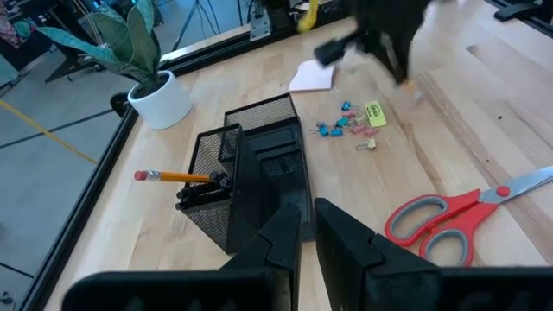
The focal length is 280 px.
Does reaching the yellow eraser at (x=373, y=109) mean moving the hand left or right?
Right!
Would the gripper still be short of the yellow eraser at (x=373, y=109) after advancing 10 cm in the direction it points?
yes
